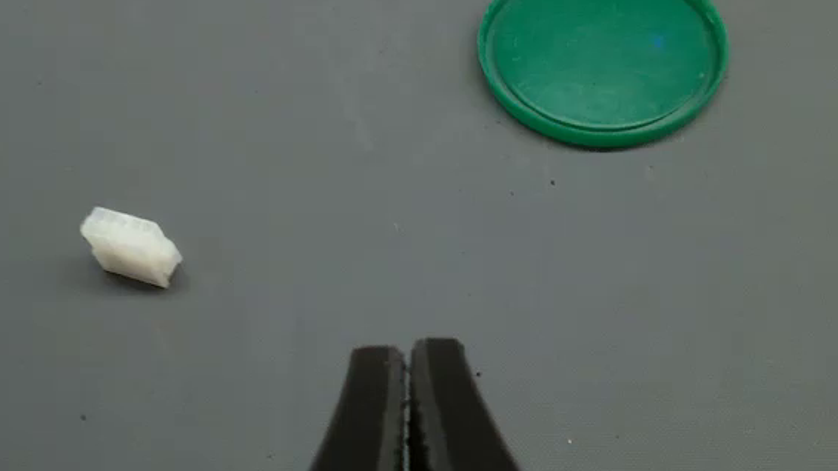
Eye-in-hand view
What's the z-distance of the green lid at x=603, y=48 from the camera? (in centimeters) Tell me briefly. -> The camera is separated from the green lid at x=603, y=48 by 32.9 centimeters.
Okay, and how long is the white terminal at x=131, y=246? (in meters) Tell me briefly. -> End to end, the white terminal at x=131, y=246 spans about 0.033 meters.
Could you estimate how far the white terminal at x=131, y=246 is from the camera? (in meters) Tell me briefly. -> From the lens, the white terminal at x=131, y=246 is about 0.284 meters away.
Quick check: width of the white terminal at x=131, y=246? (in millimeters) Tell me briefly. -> The white terminal at x=131, y=246 has a width of 19 millimeters.
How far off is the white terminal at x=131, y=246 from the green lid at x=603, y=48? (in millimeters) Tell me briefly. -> From the green lid at x=603, y=48 to the white terminal at x=131, y=246 it is 180 millimeters.
